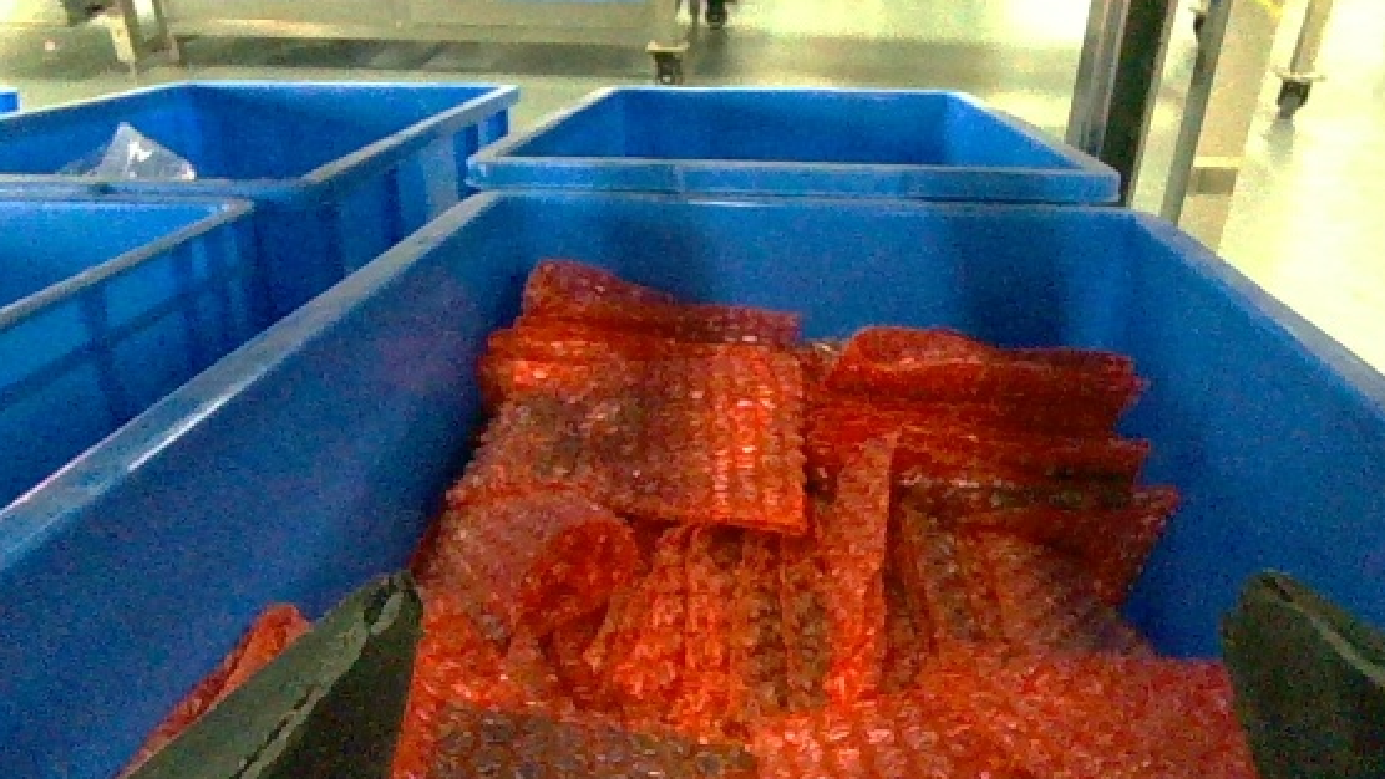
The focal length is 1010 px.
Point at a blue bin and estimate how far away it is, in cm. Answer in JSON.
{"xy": [641, 138], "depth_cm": 97.1}
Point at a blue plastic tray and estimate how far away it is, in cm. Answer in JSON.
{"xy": [175, 499], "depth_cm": 25.4}
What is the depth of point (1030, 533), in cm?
41.8
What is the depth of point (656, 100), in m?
0.972
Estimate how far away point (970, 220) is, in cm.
51.2
